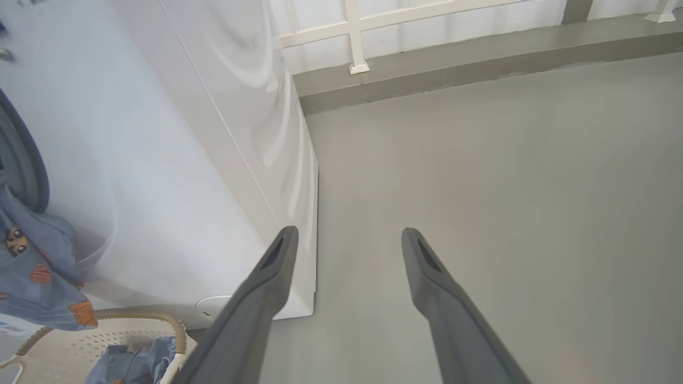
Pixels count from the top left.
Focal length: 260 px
The estimated depth of pixel x=362, y=77 from the camera is 92.4 centimeters.
The distance from the camera to pixel x=380, y=327 is 40.1 centimeters.
The distance from the camera to pixel x=228, y=292 comes out to 33.8 centimeters.
In this photo, of pixel x=325, y=237 and pixel x=315, y=149, the more distant one is pixel x=315, y=149.
The range from the camera to pixel x=124, y=257 is 27.5 centimeters.
